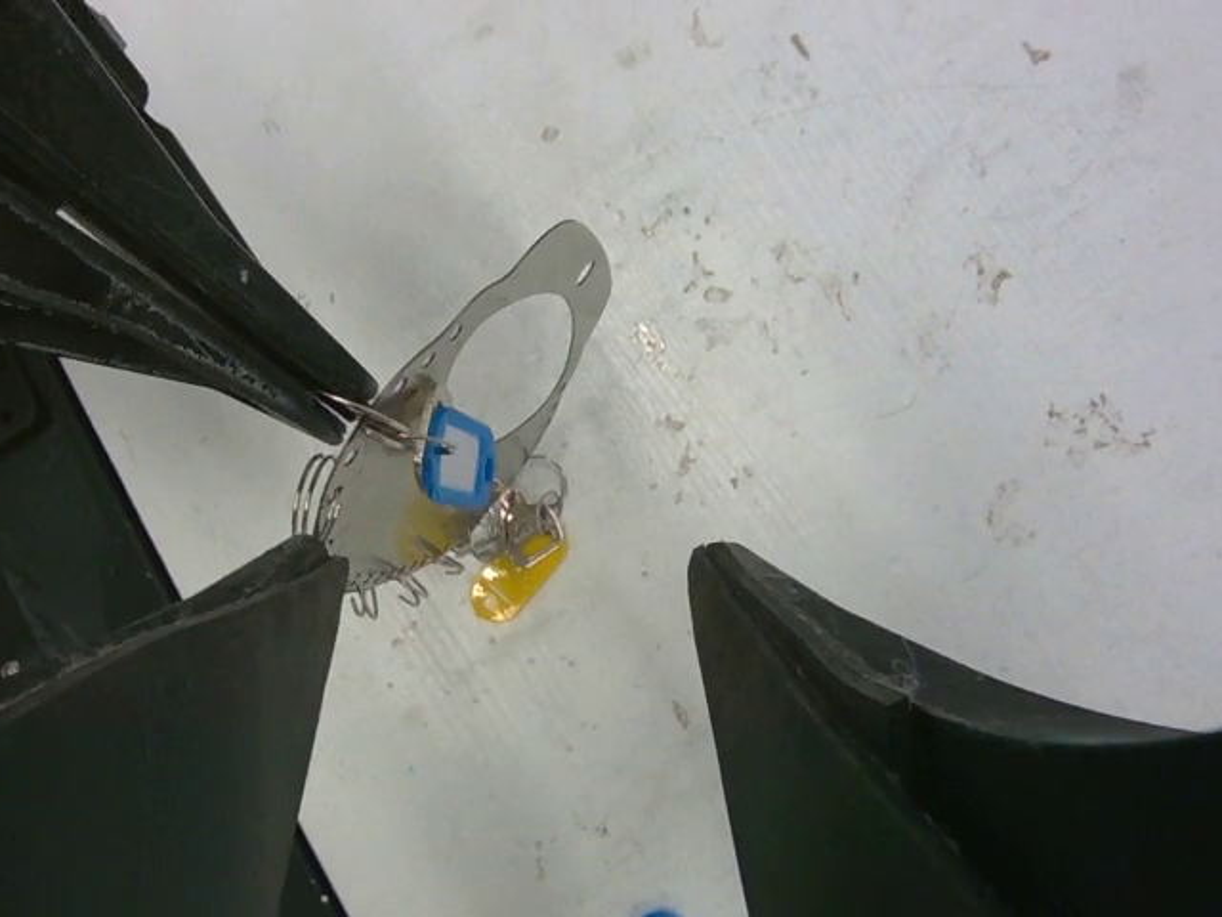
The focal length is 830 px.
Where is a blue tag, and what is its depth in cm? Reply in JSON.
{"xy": [459, 449], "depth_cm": 18.5}
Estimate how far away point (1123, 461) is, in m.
0.310
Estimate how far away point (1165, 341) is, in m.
0.312
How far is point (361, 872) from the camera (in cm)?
33.3
